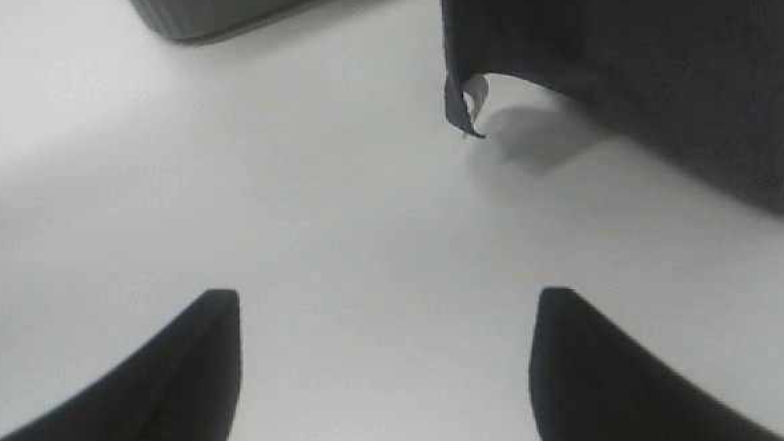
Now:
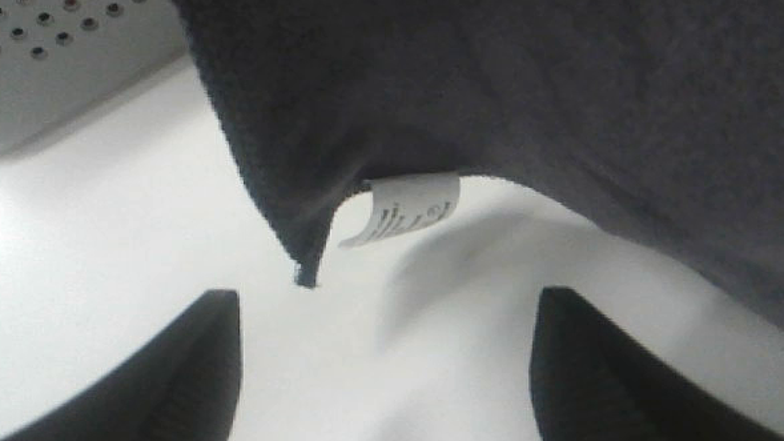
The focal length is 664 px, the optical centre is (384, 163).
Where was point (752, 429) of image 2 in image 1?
on the gripper
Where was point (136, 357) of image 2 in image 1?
on the gripper
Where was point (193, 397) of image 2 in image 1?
on the gripper
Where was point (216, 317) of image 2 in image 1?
on the gripper
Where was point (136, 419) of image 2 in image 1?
on the gripper
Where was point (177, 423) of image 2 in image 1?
on the gripper
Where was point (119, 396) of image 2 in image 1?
on the gripper
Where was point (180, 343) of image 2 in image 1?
on the gripper
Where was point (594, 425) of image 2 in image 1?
on the gripper
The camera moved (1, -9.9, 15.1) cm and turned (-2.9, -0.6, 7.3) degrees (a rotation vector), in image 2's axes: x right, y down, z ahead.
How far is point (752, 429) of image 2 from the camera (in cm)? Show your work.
Same point in image 1: it moves with the camera, so can't triangulate
Estimated depth: about 7.6 cm
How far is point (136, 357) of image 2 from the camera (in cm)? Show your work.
Same point in image 1: it moves with the camera, so can't triangulate
Estimated depth: about 9.1 cm
